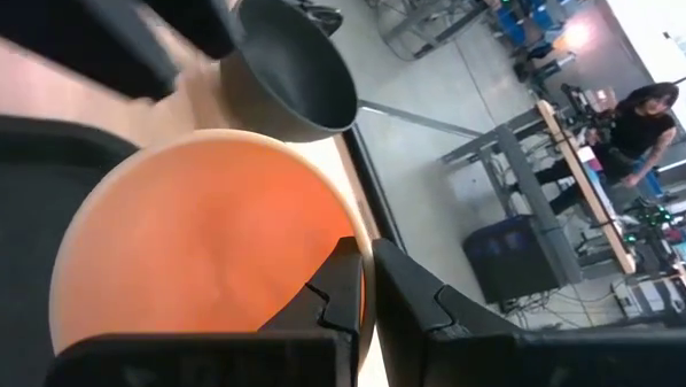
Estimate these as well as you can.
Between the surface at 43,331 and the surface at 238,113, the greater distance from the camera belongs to the surface at 238,113.
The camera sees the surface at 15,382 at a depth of 17.6 cm.
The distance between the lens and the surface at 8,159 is 20.9 cm.
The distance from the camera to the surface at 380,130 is 248.9 cm.
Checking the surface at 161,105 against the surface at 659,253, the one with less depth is the surface at 161,105.
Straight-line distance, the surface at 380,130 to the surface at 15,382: 240.2 cm.
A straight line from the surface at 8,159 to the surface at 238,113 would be 16.9 cm long.
